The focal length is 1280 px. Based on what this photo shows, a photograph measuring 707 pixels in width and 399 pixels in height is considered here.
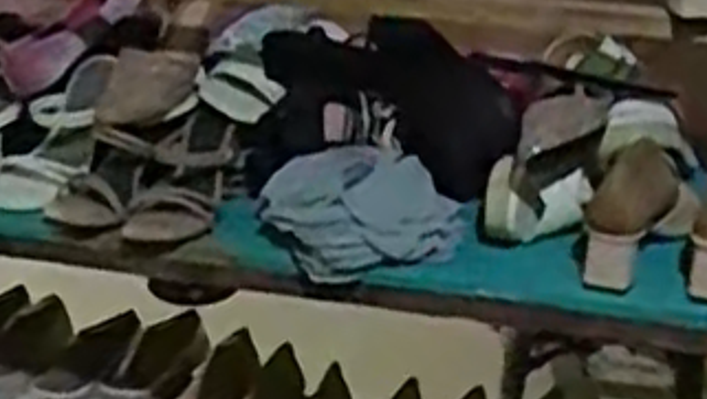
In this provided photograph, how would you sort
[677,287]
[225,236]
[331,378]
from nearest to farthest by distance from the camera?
[677,287]
[225,236]
[331,378]

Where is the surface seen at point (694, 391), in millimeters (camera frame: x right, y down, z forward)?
(572, 321, 2129)

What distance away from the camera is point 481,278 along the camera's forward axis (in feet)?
4.371

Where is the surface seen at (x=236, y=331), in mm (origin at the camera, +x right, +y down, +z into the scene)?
(-164, 186, 1798)

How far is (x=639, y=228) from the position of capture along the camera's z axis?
124.8 cm

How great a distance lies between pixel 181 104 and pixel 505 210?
1.380ft

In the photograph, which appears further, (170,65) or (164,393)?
(164,393)

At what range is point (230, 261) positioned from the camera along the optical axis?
4.472 ft

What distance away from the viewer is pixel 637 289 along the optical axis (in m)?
1.261

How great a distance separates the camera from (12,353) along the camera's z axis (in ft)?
5.836

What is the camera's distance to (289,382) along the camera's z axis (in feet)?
5.819

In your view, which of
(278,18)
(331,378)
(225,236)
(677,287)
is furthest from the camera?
(331,378)

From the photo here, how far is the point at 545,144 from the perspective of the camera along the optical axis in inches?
50.66

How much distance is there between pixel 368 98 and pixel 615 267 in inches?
14.25

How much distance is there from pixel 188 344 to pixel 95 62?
450 mm

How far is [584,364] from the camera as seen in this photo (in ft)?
7.019

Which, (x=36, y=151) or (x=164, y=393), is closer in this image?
(x=36, y=151)

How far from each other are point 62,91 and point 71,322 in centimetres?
39.1

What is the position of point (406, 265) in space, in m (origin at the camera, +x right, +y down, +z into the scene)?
(0.055, 0.068, 1.321)

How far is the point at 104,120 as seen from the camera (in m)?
1.475

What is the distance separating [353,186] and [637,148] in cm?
30.1

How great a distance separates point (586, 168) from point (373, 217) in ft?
0.747

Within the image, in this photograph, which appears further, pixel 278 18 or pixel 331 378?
pixel 331 378
